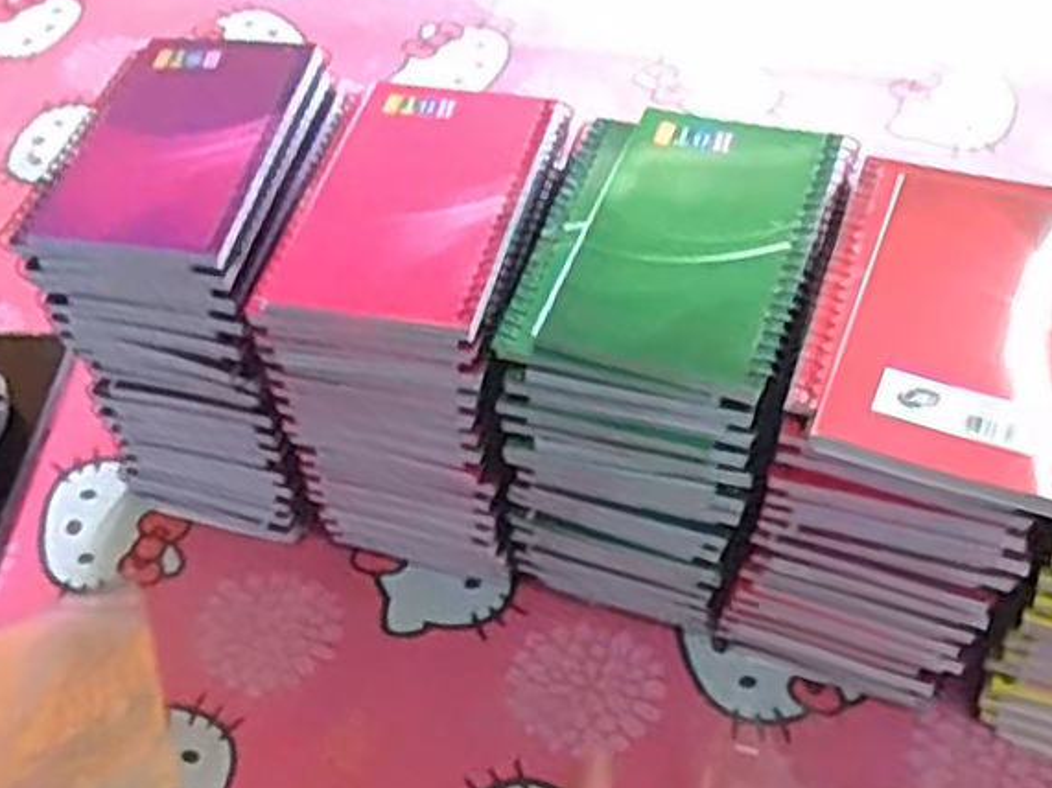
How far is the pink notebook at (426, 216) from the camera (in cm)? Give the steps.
Edges: (251, 322), (566, 110)
Real size ≈ 14.7 cm
Size in the image = √((566 - 251)² + (322 - 110)²) = 380 px
Focal length ≈ 1210 px
Depth = focal length × real size / size in the image = 1210 × 14.7 / 380 = 46.8 cm
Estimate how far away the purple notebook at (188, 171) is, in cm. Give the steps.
Edges: (12, 247), (323, 54)
Real size ≈ 15.3 cm
Size in the image = √((323 - 12)² + (247 - 54)²) = 366 px
Depth = focal length × real size / size in the image = 1210 × 15.3 / 366 = 50.6 cm
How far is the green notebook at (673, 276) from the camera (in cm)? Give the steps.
Edges: (497, 352), (850, 150)
Real size ≈ 15.0 cm
Size in the image = √((850 - 497)² + (352 - 150)²) = 407 px
Depth = focal length × real size / size in the image = 1210 × 15.0 / 407 = 44.6 cm
